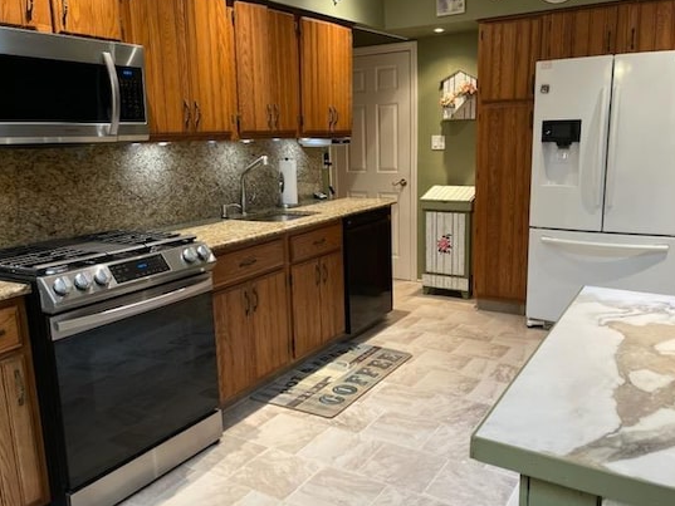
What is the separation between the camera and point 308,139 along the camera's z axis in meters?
4.10

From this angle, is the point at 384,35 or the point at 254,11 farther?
the point at 384,35

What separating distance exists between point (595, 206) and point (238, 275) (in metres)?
2.40

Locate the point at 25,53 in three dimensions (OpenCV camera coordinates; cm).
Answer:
(-118, -76, 220)

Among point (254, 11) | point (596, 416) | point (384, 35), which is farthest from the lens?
point (384, 35)

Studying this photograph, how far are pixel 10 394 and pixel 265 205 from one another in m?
2.34

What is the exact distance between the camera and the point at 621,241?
3.80 metres

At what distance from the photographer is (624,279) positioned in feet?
12.6

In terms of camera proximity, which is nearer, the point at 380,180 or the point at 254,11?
the point at 254,11

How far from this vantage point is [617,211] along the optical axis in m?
3.78

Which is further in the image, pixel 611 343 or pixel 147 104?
pixel 147 104

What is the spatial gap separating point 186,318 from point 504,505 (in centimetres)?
150

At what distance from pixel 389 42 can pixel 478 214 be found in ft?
6.08

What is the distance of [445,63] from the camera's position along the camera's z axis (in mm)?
5049

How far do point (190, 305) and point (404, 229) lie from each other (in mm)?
3277

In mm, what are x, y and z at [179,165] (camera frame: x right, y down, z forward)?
(-930, -517, 3427)

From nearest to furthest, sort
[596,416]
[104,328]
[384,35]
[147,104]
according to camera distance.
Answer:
[596,416], [104,328], [147,104], [384,35]

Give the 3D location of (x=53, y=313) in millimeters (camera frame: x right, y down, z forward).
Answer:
(-980, 208, 2021)

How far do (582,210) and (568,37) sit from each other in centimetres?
124

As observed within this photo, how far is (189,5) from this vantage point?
3.00 metres

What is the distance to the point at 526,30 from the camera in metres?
4.19

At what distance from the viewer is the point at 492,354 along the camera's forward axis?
378cm

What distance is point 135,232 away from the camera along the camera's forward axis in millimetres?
2896
